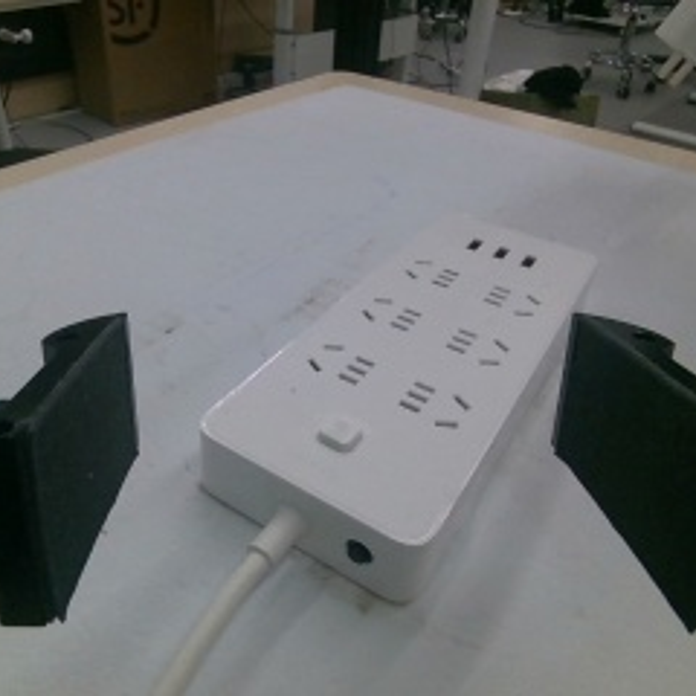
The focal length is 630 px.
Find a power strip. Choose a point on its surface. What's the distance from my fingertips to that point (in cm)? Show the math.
Where the fingertips would meet: pixel (346, 358), depth ≈ 11.2 cm
Power strip: pixel (355, 436), depth ≈ 20.8 cm
Ahead = object depth - fingertip depth = 20.8 - 11.2 = 9.6 cm
Right of the fingertips ≈ 1.2 cm
Down from the fingertips ≈ 2.7 cm
Distance = √(ahead² + right² + down²) = √(9.6² + 1.2² + 2.7²) = 10.0 cm
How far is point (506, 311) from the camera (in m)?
0.275
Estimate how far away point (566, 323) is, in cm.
28.1
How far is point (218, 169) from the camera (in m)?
0.468
